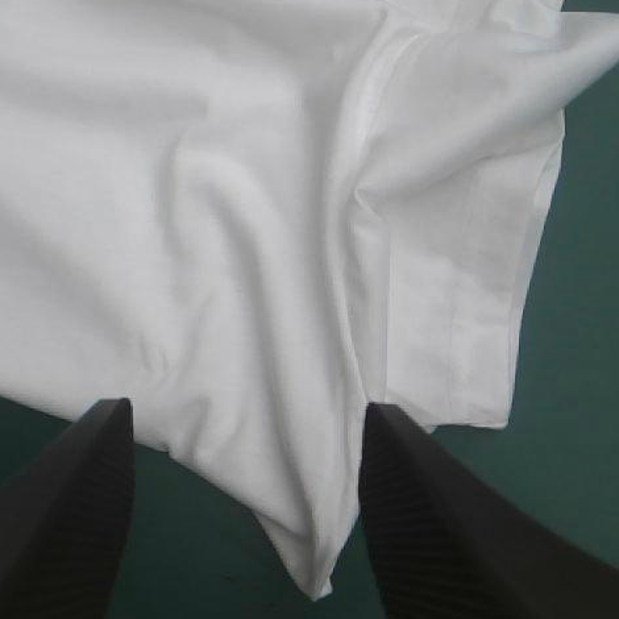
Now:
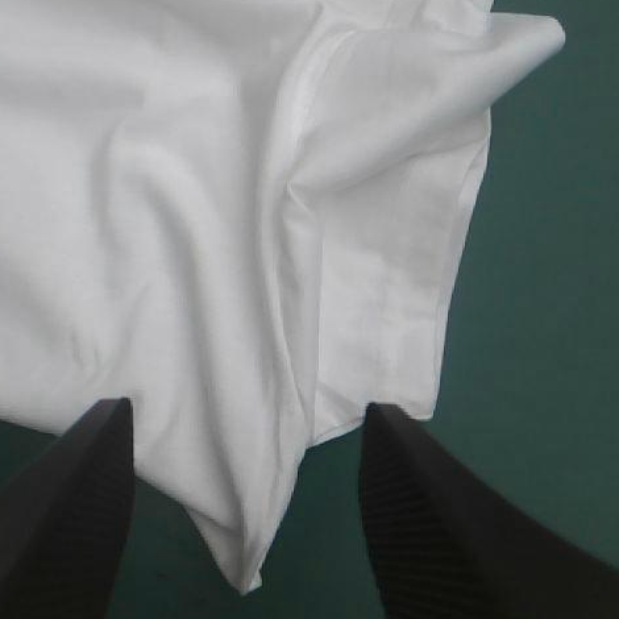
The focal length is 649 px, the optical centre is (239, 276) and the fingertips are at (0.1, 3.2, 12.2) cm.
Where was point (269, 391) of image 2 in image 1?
[337, 397]
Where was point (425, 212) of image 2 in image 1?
[497, 216]
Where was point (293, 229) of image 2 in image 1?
[359, 234]
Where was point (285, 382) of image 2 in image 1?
[353, 388]
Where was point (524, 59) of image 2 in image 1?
[600, 59]
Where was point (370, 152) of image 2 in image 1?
[439, 155]
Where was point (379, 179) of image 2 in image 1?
[449, 183]
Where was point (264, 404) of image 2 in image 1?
[332, 410]
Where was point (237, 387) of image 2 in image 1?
[304, 393]
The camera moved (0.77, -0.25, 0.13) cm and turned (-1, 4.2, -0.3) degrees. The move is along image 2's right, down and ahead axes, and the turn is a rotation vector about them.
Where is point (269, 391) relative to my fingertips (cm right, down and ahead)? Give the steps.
Match in image 1: (337, 397)
Lens distortion: small
Without the rotation = (337, 397) rotated by (1, -4.2, 0.3) degrees = (288, 385)
Parallax in x = 288 - 269 = 19 px
Pixels from centre = 288 - 239 = 49 px
Depth = (focal length * move right - pixels from centre * move ahead) / parallax = (649 * 0.77 - 49 * 0.13) / 19 = (499.73 - 6.37) / 19 = 493.36 / 19 = 26.0 cm
Right of the camera = (x - centre x) * depth / focal length = (269 - 239) * 26.0 / 649 = 1.2 cm
Down from the camera = (y - centre y) * depth / focal length = (391 - 276) * 26.0 / 649 = 4.6 cm
Offset = (right, down, depth) - fingertips = (1.2, 4.6, 26.0) - (0.1, 3.2, 12.2) = (1.1, 1.4, 13.8) cm
Is that point where the fingertips would close? no
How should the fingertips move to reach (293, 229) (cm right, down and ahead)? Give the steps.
Match in image 1: (359, 234)
Lens distortion: small
Without the rotation = (359, 234) rotated by (1, -4.2, 0.3) degrees = (311, 224)
Parallax in x = 311 - 293 = 18 px
Pixels from centre = 311 - 239 = 72 px
Depth = (focal length * move right - pixels from centre * move ahead) / parallax = (649 * 0.77 - 72 * 0.13) / 18 = (499.73 - 9.36) / 18 = 490.37 / 18 = 27.2 cm
Right of the camera = (x - centre x) * depth / focal length = (293 - 239) * 27.2 / 649 = 2.3 cm
Down from the camera = (y - centre y) * depth / focal length = (229 - 276) * 27.2 / 649 = -2.0 cm
Offset = (right, down, depth) - fingertips = (2.3, -2.0, 27.2) - (0.1, 3.2, 12.2) = (2.2, -5.2, 15.0) cm
Is that point where the fingertips would close? no
